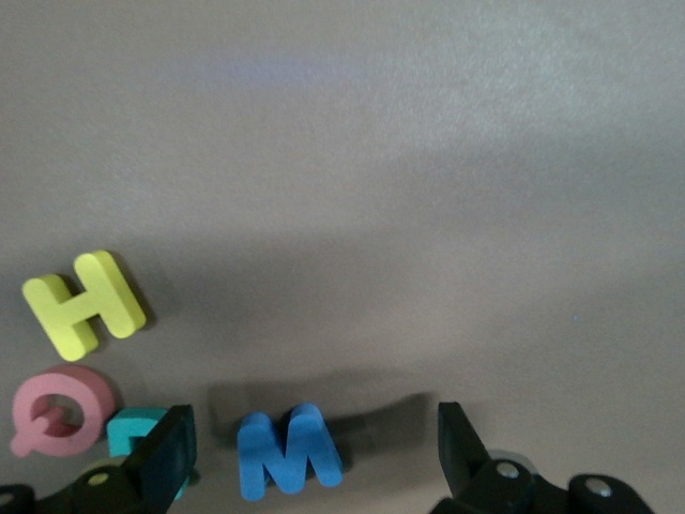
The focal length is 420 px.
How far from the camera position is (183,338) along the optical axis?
15.4 cm

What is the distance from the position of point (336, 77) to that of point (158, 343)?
115 mm

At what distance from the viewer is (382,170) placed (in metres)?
0.144

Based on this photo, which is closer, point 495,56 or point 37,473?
point 495,56

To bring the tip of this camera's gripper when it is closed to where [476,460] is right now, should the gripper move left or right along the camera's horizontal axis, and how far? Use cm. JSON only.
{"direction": "right", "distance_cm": 4.7}

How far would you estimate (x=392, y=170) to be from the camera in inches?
5.65

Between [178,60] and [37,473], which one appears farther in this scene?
[37,473]

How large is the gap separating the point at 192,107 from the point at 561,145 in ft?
0.418

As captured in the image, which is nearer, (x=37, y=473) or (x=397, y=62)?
(x=397, y=62)

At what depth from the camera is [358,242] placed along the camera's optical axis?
5.81 inches

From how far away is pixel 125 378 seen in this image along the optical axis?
0.157 meters

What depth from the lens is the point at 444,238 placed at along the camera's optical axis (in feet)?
0.484

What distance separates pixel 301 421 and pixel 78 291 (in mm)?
94

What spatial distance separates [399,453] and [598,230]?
0.112m

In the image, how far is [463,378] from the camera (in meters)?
0.156

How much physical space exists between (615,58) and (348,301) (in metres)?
0.123

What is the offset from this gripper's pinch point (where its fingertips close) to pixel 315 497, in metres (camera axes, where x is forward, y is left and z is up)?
(0.001, 0.001, -0.036)

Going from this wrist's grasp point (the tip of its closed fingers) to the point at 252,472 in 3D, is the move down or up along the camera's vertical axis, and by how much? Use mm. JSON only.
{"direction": "down", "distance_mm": 20}

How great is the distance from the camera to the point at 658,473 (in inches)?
6.45

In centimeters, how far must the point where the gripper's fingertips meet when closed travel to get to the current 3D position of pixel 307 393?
1.1

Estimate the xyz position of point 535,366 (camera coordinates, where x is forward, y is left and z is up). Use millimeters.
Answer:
(156, -72, -41)

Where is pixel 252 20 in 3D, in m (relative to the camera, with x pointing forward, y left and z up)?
(0.136, 0.031, 0.079)

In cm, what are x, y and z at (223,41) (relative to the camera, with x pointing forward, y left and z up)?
(13.7, 4.0, 7.2)

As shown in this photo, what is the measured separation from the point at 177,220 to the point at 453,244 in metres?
0.098

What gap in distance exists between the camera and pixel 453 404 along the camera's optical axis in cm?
14.5
